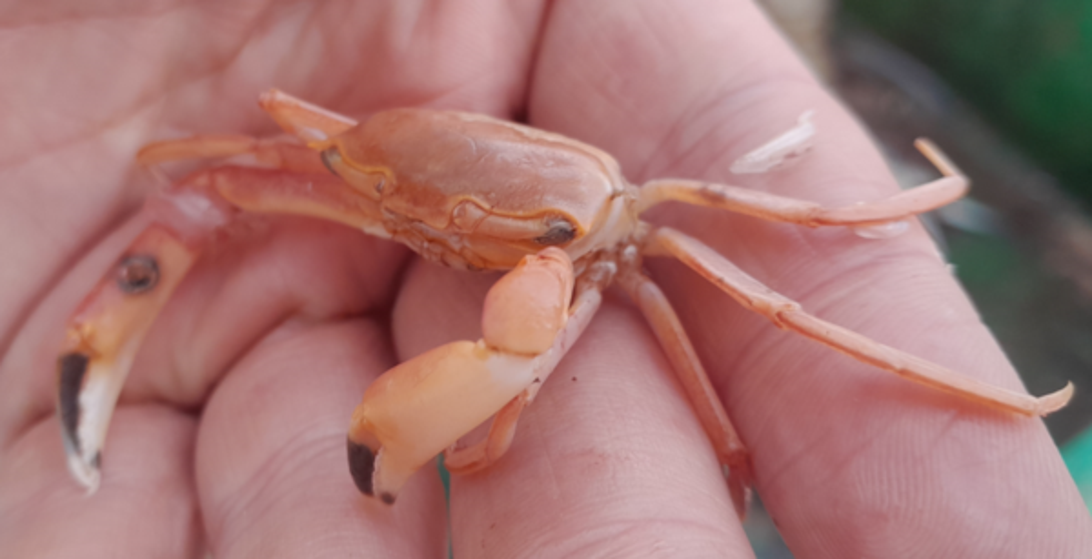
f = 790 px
1. Estimate how far from the lens the crab pincer seen at 468,381 is.
Its depth is about 48mm.
2. quick q: the crab seen at 472,230 under 130mm from the cam? True or false?
True
3. Quick one: depth of the crab walking leg seen at 839,334?
It's about 54mm away.
4. How far is the black claw tip seen at 71,392 from where the picture was taken?
Its depth is about 65mm.
5. What's the camera depth reading for the point at 697,26?
It's about 70mm away.
6. what is distance between the black claw tip seen at 71,392 and the crab seen at 472,230
~36mm
